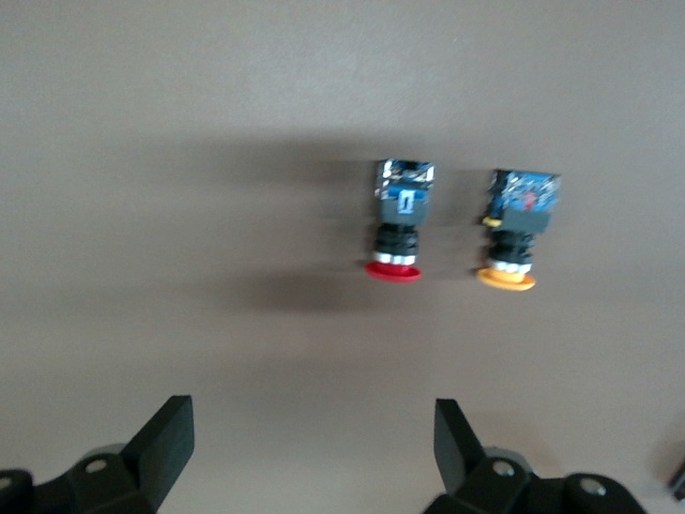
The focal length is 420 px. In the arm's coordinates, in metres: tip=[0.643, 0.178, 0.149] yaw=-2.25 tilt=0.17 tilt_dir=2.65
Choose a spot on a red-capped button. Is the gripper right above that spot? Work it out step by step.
Red-capped button: pixel (397, 230)
Spot straight below the gripper: (321, 282)
Offset right in the image: about 0.051 m
Offset up in the image: about 0.045 m
Image right, in the arm's axes = (cos(yaw), sin(yaw)) = (cos(-2.25), sin(-2.25)) = (-0.628, -0.778)
Image up, in the arm's axes = (-sin(yaw), cos(yaw)) = (0.778, -0.628)
Move = offset right * image right + offset up * image up = 0.051 * (-0.628, -0.778) + 0.045 * (0.778, -0.628) = (0.003, -0.068) m
Goal = tip + move = (0.643, 0.178) + (0.003, -0.068) = (0.646, 0.110) m
Length of the move = sqrt(0.003^2 + (-0.068)^2) = 0.068 m
Lined up (within 0.02 m)? 0.068 >= 0.02, so no
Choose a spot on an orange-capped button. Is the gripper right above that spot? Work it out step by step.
Orange-capped button: pixel (515, 235)
Spot straight below the gripper: (321, 282)
Offset right in the image: about 0.131 m
Offset up in the image: about 0.039 m
Image right, in the arm's axes = (cos(yaw), sin(yaw)) = (cos(-2.25), sin(-2.25)) = (-0.628, -0.778)
Image up, in the arm's axes = (-sin(yaw), cos(yaw)) = (0.778, -0.628)
Move = offset right * image right + offset up * image up = 0.131 * (-0.628, -0.778) + 0.039 * (0.778, -0.628) = (-0.052, -0.126) m
Goal = tip + move = (0.643, 0.178) + (-0.052, -0.126) = (0.591, 0.052) m
Length of the move = sqrt((-0.052)^2 + (-0.126)^2) = 0.136 m
Lined up (within 0.02 m)? 0.136 >= 0.02, so no
